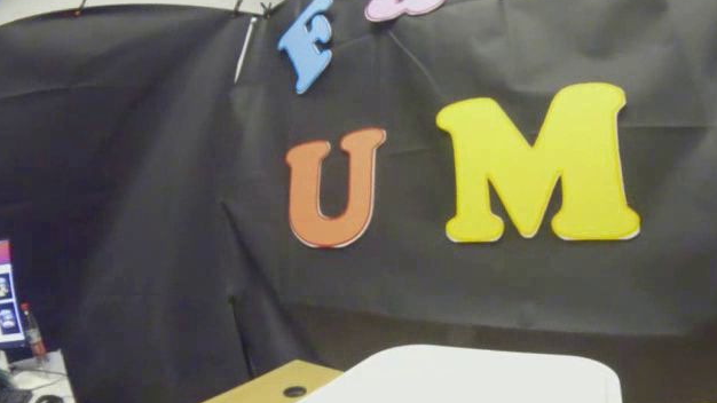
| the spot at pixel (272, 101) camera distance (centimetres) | 108 |
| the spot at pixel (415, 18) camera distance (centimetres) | 77 |
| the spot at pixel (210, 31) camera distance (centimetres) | 119 |
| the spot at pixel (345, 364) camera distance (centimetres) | 83 |
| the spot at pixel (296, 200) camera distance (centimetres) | 96 |
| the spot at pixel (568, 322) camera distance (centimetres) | 50 |
